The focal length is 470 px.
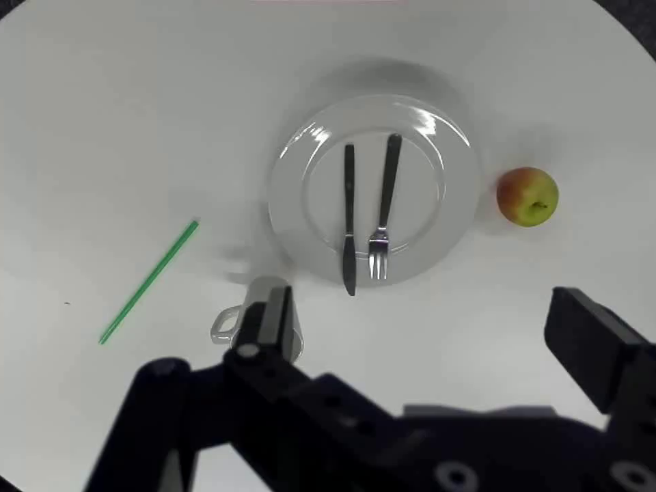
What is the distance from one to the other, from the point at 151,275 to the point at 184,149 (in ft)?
0.611

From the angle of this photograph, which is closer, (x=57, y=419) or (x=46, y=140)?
(x=46, y=140)

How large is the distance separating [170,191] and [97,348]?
28.7 centimetres

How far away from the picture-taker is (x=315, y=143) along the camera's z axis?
529mm

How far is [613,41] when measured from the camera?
503mm

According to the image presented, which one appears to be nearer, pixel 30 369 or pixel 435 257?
pixel 435 257

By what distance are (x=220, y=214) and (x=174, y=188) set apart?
0.063 m

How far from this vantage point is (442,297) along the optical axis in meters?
0.666

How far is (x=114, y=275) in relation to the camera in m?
0.621

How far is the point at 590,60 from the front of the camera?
0.512 m

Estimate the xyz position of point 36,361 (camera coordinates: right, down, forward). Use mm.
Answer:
(-431, 171, 690)

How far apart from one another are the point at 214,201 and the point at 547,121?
0.406 metres

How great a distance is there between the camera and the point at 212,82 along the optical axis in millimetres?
504

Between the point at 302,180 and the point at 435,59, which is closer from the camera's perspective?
the point at 435,59

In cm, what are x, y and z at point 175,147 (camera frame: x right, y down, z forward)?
(-17.5, -11.3, 53.8)

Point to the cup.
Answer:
[264,294]

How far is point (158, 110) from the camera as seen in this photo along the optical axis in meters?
0.515

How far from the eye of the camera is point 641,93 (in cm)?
53.3
